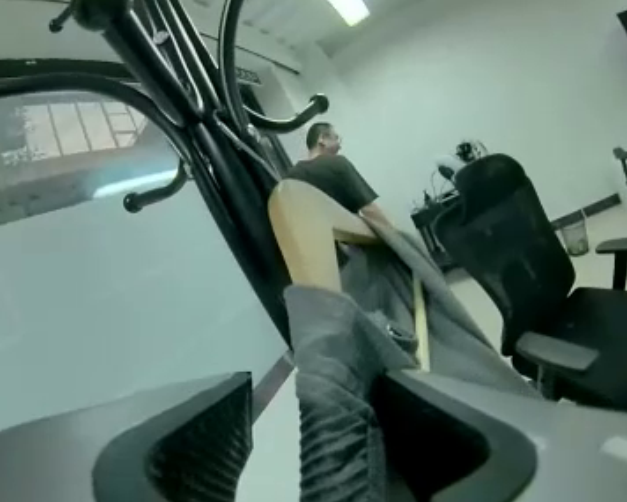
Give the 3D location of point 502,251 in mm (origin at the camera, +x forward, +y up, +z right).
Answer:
(815, -1, 666)

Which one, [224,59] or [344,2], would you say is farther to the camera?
[344,2]

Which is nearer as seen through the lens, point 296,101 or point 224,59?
point 224,59

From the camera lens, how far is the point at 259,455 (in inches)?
36.38

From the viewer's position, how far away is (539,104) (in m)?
1.803

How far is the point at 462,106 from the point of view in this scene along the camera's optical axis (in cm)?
213.8

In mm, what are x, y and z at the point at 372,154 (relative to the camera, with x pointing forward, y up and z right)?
(2650, 1019, 614)

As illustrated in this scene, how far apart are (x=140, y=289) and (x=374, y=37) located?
2965 mm

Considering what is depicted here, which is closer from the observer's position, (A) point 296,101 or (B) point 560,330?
(B) point 560,330

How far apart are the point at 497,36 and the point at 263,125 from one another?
117.57 inches

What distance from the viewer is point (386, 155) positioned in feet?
8.615

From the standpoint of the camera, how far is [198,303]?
1.264m

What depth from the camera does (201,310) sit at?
1265 mm

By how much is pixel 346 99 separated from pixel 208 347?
2.506m

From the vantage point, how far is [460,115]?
2176 mm

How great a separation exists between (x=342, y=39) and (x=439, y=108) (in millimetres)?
1259

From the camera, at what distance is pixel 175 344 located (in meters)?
1.096

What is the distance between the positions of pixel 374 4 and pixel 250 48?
140.1cm

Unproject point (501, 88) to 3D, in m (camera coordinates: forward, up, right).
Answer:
(1.917, 1.511, 1.733)

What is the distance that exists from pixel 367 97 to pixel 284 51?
0.952m

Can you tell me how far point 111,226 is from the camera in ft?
3.412

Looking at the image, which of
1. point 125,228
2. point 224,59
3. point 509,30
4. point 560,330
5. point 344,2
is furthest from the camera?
point 509,30

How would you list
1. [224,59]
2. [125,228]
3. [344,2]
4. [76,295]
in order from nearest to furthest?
[224,59] < [76,295] < [125,228] < [344,2]
